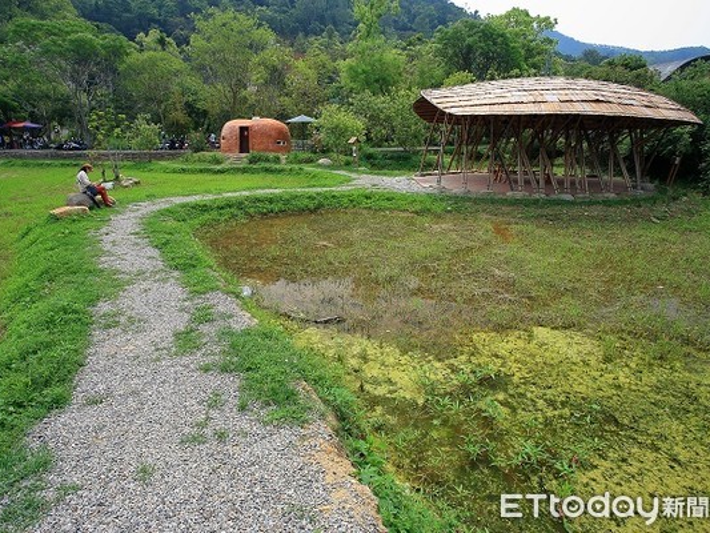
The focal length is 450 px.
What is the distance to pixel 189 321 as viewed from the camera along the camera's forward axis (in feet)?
24.2

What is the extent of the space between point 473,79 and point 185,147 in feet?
83.6

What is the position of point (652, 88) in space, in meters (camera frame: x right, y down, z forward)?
(16.71, -10.01, 25.78)

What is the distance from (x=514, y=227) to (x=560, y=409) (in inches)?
398

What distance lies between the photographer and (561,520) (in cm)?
446

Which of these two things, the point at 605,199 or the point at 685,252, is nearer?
the point at 685,252

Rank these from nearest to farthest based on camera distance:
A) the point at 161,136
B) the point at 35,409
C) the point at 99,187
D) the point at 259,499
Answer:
the point at 259,499, the point at 35,409, the point at 99,187, the point at 161,136

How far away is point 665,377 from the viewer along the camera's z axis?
6883mm

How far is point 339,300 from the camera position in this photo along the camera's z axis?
374 inches

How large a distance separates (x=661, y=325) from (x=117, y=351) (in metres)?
9.30

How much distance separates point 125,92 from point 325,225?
34.2 meters

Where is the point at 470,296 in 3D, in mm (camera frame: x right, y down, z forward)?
(2494, 647, 9778)

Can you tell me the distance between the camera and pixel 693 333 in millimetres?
8197

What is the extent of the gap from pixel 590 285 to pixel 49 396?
10.4 meters

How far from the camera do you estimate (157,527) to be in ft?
11.8

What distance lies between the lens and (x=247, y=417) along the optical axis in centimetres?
501

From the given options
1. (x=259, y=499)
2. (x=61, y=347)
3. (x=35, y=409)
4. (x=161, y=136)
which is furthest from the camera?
(x=161, y=136)

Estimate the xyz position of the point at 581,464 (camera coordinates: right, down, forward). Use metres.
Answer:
(2.53, 2.21, 5.11)

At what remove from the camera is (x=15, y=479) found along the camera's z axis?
4042mm

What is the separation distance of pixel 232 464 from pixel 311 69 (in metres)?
47.3

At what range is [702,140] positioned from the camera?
21.4 metres

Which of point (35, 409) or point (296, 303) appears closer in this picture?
point (35, 409)

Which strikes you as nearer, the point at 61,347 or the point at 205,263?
the point at 61,347
